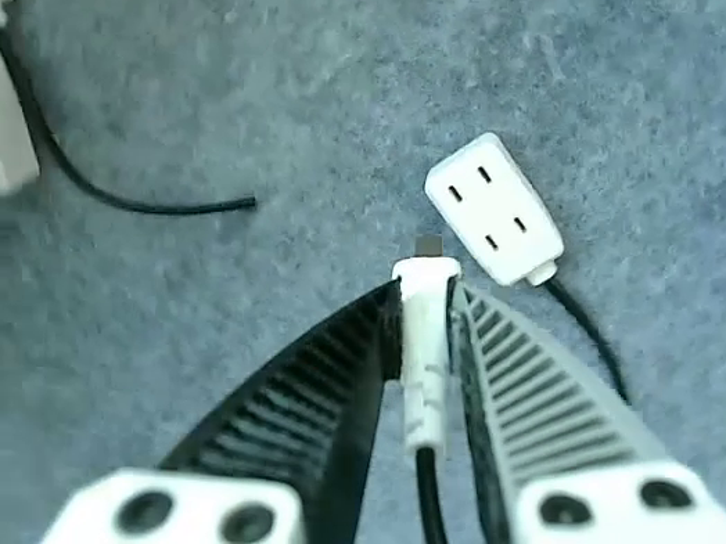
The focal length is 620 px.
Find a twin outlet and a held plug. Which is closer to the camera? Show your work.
Twin outlet: pixel (493, 212), depth ≈ 21.6 cm
Held plug: pixel (424, 349), depth ≈ 13.3 cm
Compare the depths: 13.3 < 21.6
Closer to the camera: held plug
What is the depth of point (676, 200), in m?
0.23
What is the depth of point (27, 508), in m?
0.30
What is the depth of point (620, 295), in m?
0.24
